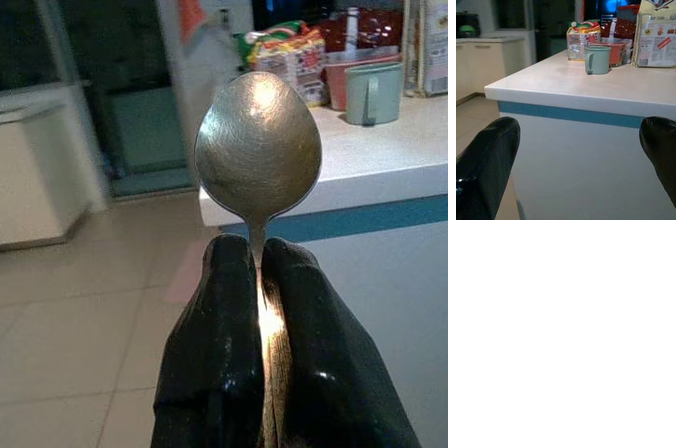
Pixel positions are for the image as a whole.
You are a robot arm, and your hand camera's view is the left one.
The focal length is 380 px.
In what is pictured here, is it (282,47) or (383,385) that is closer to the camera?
(383,385)

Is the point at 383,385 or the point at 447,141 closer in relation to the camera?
the point at 383,385

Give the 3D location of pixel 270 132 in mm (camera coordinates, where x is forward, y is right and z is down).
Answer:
(120, 15, -29)

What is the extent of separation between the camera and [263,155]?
11.9cm

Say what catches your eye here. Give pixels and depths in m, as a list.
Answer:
- spoon (259, 145): 0.119 m

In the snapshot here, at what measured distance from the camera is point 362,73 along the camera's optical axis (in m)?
0.537

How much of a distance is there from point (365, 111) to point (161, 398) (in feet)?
1.875

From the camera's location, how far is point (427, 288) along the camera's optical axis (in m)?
0.446

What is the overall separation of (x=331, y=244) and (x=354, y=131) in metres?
0.214

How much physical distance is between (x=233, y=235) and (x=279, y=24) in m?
0.858

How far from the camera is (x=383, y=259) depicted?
42.6 cm

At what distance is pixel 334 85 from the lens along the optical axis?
2.216 feet

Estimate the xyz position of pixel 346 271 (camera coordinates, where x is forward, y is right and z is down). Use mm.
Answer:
(432, 139, 55)

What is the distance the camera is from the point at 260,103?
0.399 ft

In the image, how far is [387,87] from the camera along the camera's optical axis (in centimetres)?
53.4

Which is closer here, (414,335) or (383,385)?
(383,385)

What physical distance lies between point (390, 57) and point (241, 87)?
0.685 metres

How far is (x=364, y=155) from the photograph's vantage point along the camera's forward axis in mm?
432
